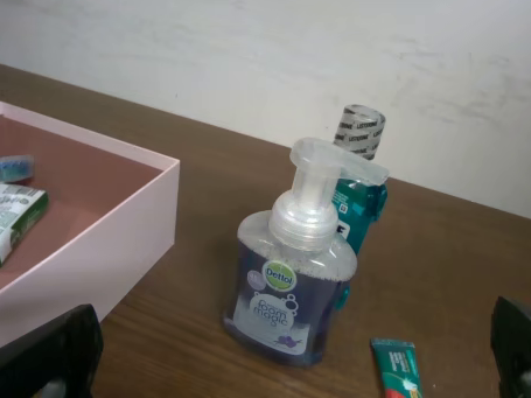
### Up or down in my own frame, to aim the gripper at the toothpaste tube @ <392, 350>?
down

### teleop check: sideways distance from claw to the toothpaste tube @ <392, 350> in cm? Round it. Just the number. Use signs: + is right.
+9

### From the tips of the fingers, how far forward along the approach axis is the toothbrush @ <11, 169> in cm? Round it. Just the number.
25

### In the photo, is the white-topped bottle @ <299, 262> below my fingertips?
No.

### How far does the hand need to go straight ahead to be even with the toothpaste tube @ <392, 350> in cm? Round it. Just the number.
15

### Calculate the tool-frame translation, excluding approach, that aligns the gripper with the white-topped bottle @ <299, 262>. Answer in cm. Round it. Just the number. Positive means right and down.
+1, +7

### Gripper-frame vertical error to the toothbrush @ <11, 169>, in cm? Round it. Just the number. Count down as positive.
+6

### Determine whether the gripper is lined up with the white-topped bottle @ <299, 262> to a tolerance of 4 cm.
No.

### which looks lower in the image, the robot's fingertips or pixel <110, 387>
Pixel <110, 387>.

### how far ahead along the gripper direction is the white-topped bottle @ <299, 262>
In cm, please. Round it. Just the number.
12

